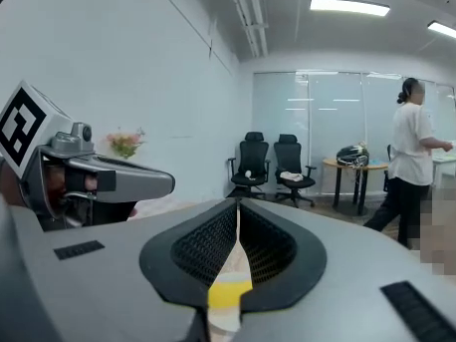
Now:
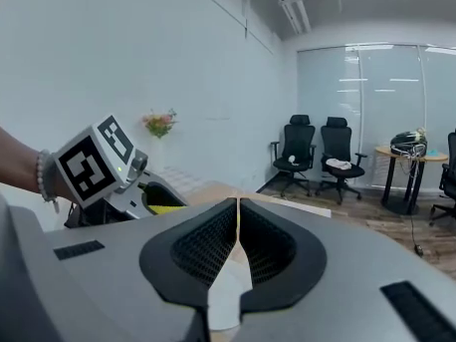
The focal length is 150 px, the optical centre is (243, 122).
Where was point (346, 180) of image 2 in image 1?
[299, 191]
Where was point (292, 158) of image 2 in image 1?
[248, 173]
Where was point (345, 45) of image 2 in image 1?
[297, 70]
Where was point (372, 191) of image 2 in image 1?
[324, 199]
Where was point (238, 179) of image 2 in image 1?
[199, 197]
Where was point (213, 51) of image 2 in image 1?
[179, 68]
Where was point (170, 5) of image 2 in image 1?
[145, 17]
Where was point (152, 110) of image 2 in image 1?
[120, 128]
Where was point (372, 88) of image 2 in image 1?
[317, 107]
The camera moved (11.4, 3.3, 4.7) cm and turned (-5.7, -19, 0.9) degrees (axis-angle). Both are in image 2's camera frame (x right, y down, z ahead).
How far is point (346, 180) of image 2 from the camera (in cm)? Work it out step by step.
Same point in image 1: (299, 191)
Lens distortion: too large to triangulate
Depth by eye ≈ 213.3 cm
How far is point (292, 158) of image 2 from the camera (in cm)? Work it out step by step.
Same point in image 1: (248, 173)
Lens distortion: small
With the camera's turn undone = (248, 173) rotated by (5.7, 19, -0.9) degrees = (300, 159)
Shift in x = 300 − 292 = 8 px, too small to triangulate
Depth by eye ≈ 216.7 cm
